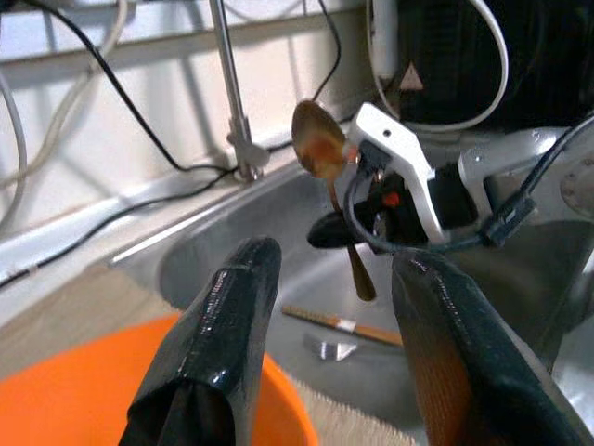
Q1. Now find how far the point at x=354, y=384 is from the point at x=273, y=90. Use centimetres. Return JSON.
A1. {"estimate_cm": 46.2}

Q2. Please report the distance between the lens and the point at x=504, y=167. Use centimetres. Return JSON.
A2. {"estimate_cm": 25.0}

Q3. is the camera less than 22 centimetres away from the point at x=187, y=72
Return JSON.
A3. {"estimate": false}

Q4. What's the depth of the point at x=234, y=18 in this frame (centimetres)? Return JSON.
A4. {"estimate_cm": 50.4}

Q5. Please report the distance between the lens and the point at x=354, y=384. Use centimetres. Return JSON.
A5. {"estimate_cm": 44.1}

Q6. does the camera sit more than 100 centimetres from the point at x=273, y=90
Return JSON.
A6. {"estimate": false}

